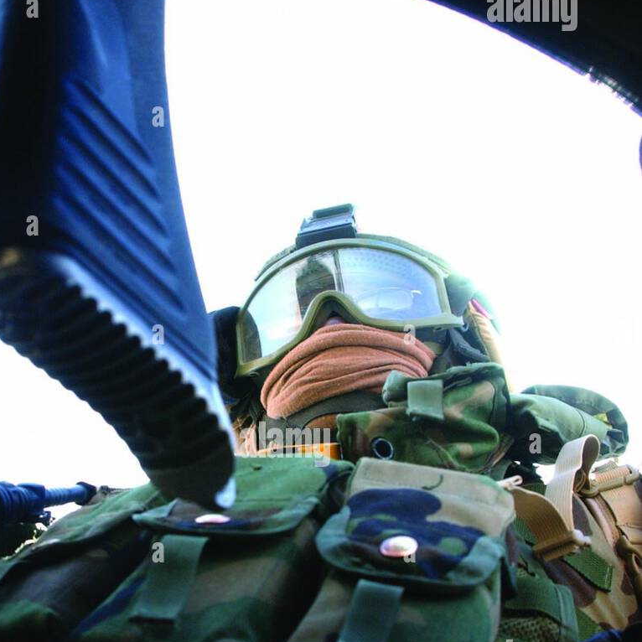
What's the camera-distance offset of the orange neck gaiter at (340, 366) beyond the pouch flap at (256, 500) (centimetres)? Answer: approximately 36.0 cm
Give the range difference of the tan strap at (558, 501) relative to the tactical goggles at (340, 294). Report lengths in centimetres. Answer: approximately -26.1 cm
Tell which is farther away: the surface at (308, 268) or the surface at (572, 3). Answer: the surface at (308, 268)
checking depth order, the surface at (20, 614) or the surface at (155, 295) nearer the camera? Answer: the surface at (155, 295)
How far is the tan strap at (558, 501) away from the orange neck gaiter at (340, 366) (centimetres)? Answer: approximately 26.4 cm
